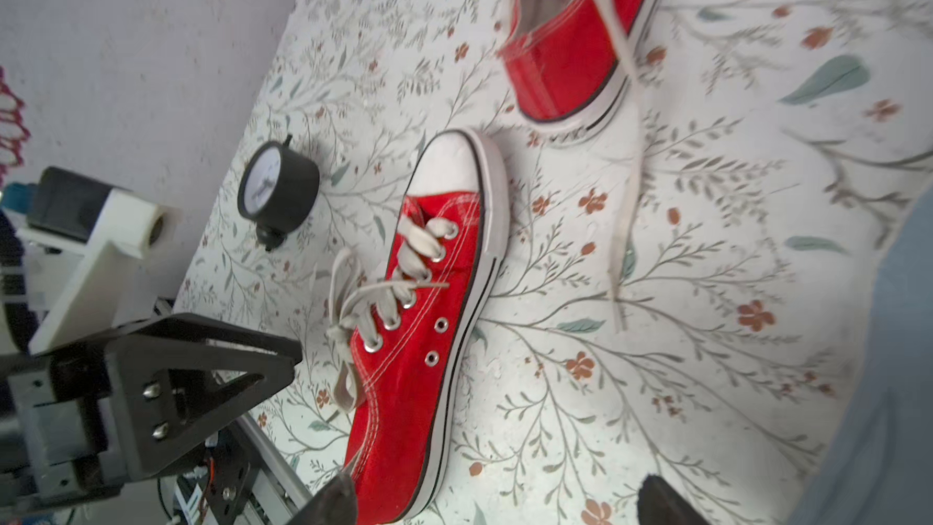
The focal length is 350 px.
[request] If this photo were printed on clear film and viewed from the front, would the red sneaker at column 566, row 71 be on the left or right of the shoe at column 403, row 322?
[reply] Right
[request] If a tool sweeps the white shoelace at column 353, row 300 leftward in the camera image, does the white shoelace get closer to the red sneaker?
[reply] No
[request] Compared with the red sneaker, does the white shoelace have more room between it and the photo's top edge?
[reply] Yes
